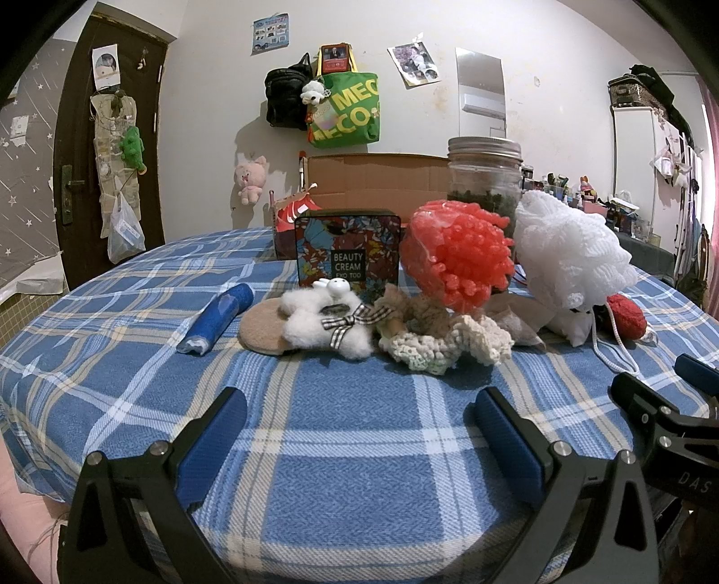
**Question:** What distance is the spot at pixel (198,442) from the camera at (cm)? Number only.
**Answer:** 6.8

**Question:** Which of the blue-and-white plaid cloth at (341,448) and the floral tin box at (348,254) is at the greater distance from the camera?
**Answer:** floral tin box

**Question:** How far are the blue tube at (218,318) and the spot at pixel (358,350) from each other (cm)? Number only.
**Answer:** 9.1

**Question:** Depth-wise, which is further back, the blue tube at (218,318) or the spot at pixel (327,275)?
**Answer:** spot at pixel (327,275)

